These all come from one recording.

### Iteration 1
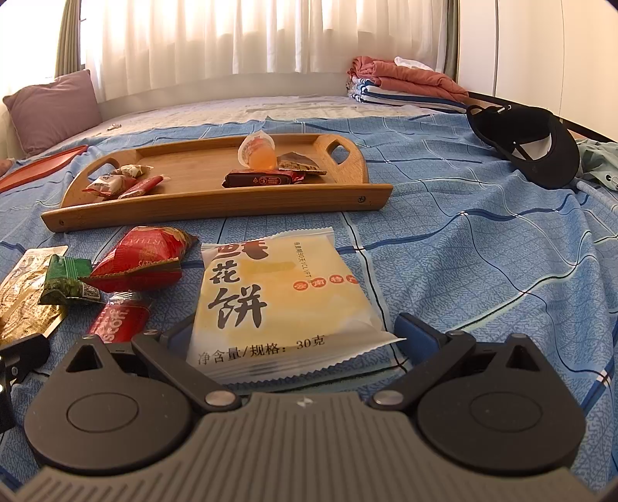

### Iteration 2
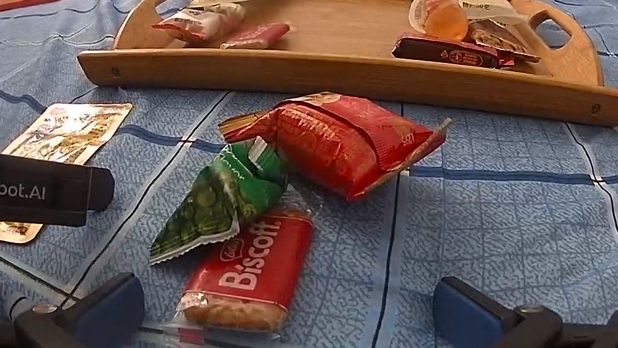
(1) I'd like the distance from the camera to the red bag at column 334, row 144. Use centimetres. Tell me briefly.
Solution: Roughly 17.6 centimeters from the viewpoint.
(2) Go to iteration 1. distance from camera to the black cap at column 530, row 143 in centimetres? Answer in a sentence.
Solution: It's about 49.6 centimeters away.
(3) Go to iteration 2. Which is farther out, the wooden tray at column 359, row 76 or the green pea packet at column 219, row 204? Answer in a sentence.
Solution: It's the wooden tray.
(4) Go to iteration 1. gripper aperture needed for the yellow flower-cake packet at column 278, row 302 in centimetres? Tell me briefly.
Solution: Probably around 7.6 centimeters.
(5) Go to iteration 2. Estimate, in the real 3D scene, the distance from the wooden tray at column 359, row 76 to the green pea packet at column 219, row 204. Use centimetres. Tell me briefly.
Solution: Straight line: 14.2 centimeters.
